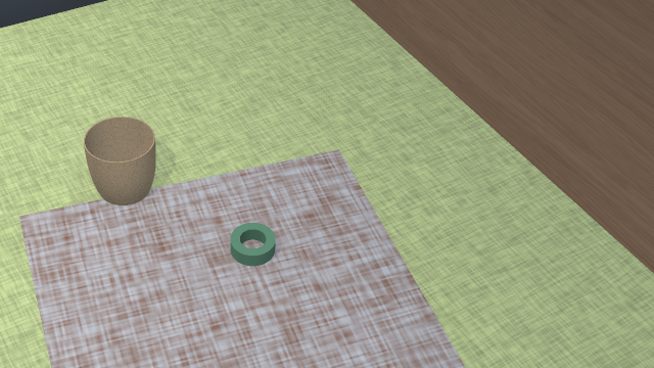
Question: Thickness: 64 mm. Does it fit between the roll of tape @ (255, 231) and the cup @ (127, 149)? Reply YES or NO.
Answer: YES

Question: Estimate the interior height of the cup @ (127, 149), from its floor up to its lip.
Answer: Around 79 mm

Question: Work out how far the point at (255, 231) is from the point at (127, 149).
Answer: Around 214 mm

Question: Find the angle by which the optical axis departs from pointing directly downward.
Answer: Around 46°

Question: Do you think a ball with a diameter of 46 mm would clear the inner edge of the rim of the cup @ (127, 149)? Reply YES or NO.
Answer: YES

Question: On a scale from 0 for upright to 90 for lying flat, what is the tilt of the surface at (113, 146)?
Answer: Around 7°

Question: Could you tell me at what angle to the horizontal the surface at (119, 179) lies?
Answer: Around 87°

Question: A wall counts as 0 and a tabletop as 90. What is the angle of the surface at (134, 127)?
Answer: Around 1°

